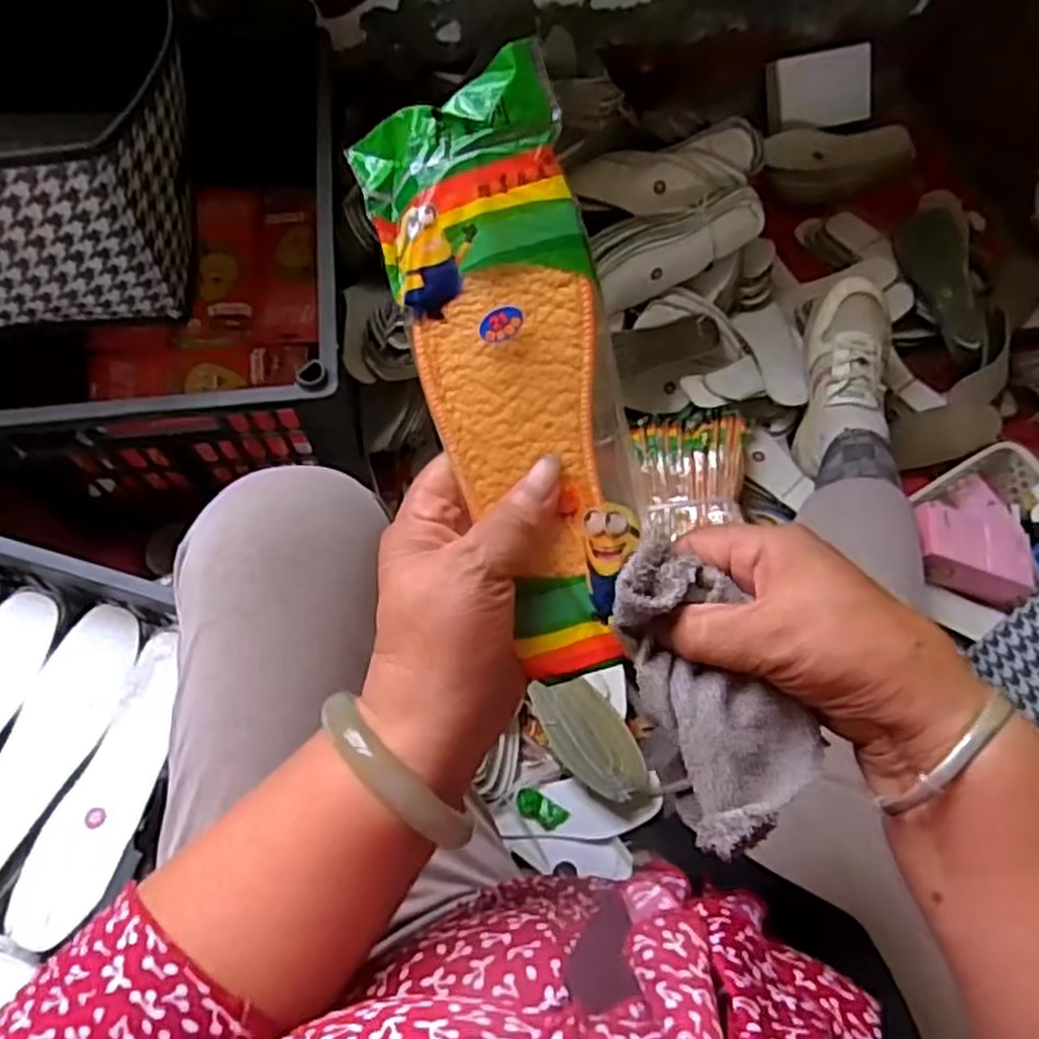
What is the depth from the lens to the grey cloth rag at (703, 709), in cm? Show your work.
Opposite edges: (648, 534), (772, 829)
True size across the view ≈ 12.4 cm
Apparent size = √((772 - 648)² + (829 - 534)²) = 320 px
Focal length ≈ 770 px
Depth = focal length · true size / apparent size = 770 · 12.4 / 320 = 29.8 cm
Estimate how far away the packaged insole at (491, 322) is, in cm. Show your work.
Opposite edges: (443, 102), (622, 656)
True size across the view ≈ 23.7 cm
Apparent size = √((622 - 443)² + (656 - 102)²) = 582 px
Depth = focal length · true size / apparent size = 770 · 23.7 / 582 = 31.4 cm
